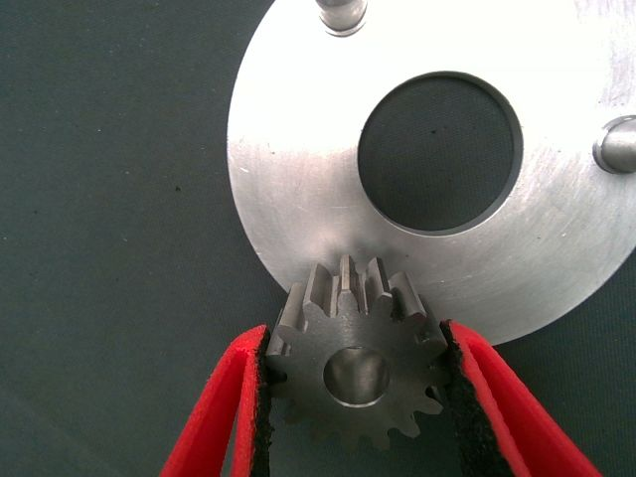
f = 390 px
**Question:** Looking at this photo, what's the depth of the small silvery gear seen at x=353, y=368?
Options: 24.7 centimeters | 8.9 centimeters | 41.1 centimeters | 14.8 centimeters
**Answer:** 8.9 centimeters

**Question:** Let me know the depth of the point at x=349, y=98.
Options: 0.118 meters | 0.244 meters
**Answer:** 0.118 meters

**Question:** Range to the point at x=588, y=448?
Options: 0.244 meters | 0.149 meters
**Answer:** 0.149 meters

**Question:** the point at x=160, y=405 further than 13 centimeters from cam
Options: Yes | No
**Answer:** Yes

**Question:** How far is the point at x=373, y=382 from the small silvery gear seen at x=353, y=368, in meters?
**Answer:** 0.005 meters

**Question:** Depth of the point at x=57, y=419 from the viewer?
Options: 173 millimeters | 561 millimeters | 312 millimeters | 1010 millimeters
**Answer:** 173 millimeters

